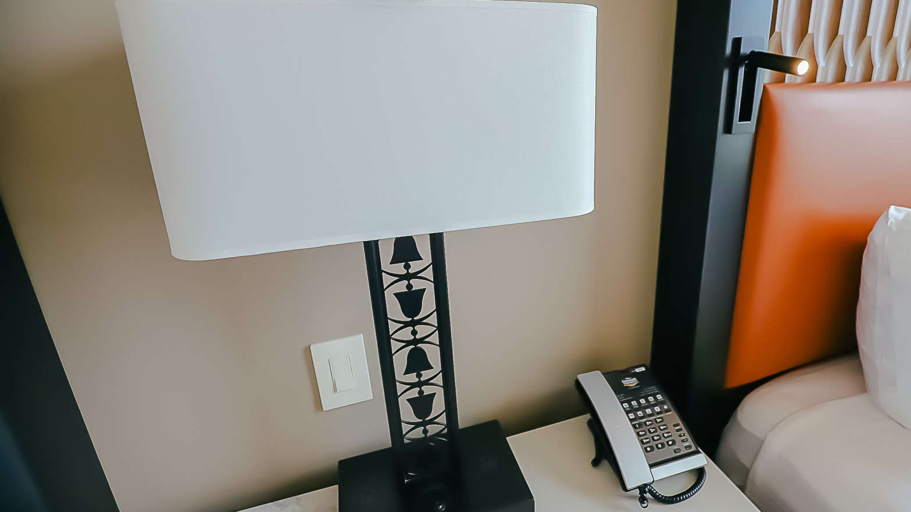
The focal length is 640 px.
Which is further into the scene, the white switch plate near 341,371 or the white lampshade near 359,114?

The white switch plate

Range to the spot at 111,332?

Around 774 mm

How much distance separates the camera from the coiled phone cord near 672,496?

Around 860 mm

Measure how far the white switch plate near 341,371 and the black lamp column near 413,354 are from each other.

Around 131 mm

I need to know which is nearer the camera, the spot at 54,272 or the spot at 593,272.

The spot at 54,272

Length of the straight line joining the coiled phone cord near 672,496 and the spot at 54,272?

Around 810 mm

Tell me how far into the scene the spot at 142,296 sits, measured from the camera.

Around 775 mm

